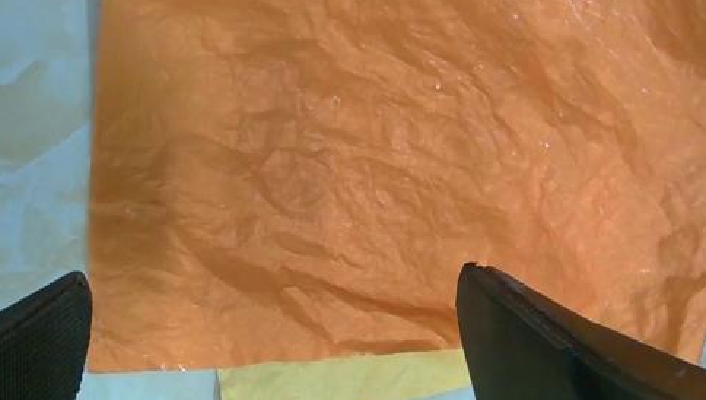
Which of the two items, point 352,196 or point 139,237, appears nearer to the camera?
point 139,237

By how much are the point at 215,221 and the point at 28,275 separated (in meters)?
0.065

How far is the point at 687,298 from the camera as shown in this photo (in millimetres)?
307

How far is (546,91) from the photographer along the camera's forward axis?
278 millimetres

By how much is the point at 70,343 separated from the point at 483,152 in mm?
188

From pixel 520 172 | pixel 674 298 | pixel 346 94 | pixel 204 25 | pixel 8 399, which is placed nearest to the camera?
pixel 8 399

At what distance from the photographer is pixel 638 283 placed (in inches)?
12.20

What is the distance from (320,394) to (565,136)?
15.3 cm

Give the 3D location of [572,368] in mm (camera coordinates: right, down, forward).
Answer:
(33, 26, 101)

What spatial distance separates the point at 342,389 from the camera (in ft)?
0.846

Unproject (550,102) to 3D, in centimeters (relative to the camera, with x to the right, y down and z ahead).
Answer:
(8.3, -4.1, 27.9)

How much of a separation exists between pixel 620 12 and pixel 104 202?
0.220 metres

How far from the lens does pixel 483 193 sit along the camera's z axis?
0.272m

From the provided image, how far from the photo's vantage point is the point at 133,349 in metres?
0.215

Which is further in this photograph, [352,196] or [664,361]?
[352,196]

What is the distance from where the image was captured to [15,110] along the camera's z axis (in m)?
0.187

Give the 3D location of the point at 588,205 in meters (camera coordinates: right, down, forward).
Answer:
(0.106, 0.002, 0.301)

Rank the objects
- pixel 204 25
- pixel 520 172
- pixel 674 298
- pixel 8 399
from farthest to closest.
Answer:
pixel 674 298 > pixel 520 172 > pixel 204 25 > pixel 8 399

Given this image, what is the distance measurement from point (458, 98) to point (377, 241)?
2.59 inches

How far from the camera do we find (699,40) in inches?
11.09

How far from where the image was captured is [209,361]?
0.228 metres

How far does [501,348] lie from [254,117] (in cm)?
12.5

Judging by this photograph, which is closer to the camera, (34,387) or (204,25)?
(34,387)
